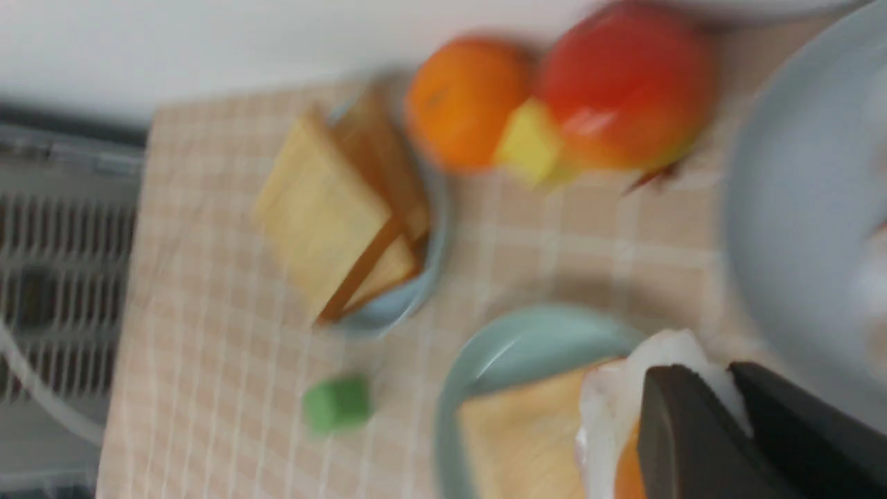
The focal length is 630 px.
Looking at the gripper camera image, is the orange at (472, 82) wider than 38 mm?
yes
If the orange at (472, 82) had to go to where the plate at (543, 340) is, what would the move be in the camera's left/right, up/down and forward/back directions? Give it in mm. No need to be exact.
right 39 mm / down 142 mm / forward 5 mm
